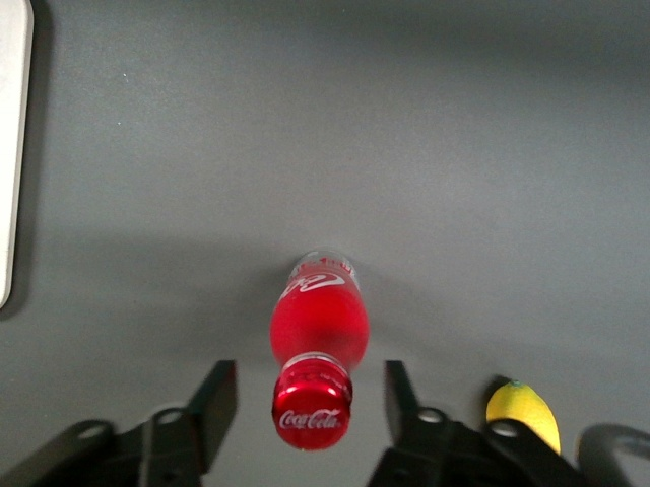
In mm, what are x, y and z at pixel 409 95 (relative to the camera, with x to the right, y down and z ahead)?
(58, -108, 284)

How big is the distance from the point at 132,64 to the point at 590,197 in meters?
0.355

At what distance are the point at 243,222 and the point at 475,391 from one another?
23.0 centimetres

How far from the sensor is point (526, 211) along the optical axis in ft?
0.972

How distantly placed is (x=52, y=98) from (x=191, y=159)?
11.0 cm

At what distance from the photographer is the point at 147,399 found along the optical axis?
31.7cm

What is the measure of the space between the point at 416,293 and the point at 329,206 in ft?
0.315

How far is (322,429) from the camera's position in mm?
126

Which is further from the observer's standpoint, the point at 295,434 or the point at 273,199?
the point at 273,199

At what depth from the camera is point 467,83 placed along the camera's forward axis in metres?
0.283

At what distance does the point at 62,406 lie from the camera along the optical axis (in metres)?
0.318

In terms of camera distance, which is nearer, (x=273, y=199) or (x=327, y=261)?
(x=327, y=261)

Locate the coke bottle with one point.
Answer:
(315, 350)

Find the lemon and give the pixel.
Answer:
[521, 413]

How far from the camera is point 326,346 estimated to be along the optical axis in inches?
6.53

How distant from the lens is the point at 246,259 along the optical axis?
0.987 ft

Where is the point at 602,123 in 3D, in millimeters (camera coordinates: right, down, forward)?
(203, -90, 288)

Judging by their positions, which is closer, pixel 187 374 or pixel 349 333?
pixel 349 333

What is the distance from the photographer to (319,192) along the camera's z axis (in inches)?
11.56
